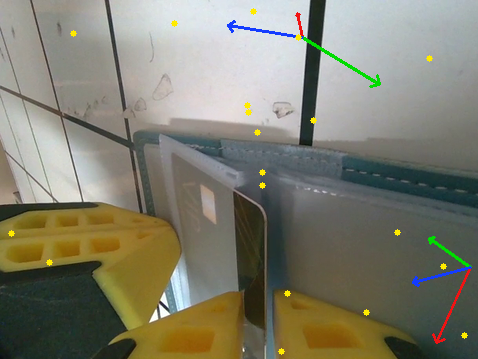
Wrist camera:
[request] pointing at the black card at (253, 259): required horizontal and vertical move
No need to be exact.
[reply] left: 0.00 m and up: 0.02 m
